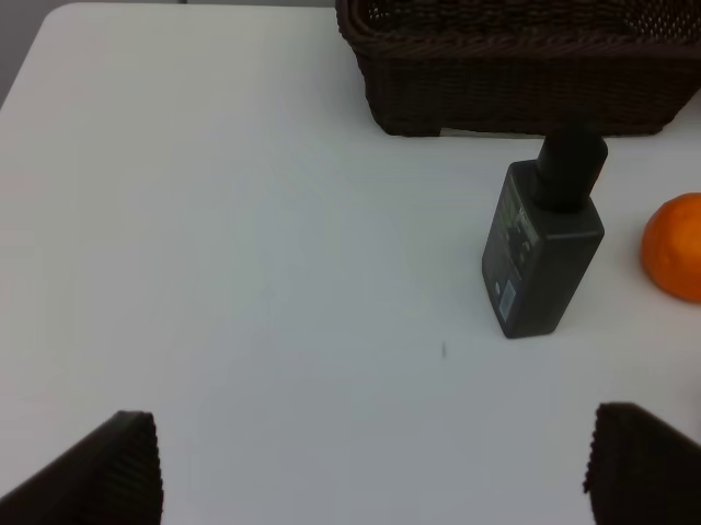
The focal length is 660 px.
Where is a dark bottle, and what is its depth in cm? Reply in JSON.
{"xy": [542, 256], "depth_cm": 36.4}
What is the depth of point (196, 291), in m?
0.455
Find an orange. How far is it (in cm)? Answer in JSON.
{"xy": [677, 245], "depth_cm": 43.5}
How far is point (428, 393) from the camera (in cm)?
40.8
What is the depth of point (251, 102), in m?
0.589
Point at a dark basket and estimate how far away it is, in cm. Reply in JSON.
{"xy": [516, 76], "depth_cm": 48.2}
